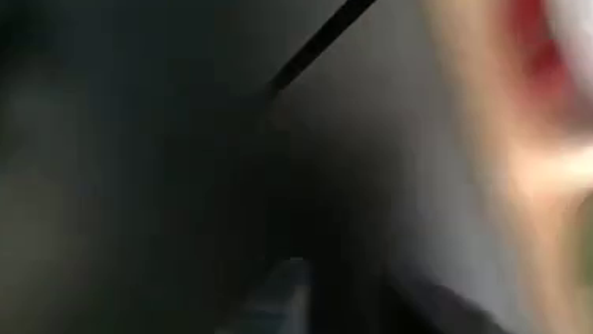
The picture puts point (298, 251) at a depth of 320 millimeters.
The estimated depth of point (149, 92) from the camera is 307 millimeters.
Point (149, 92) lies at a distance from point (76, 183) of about 69 millimeters.
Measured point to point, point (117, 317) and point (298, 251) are 113 millimeters apart.
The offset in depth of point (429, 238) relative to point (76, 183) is 94 millimeters.
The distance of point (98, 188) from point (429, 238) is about 226 millimeters.
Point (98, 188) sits 278 millimeters from the camera.
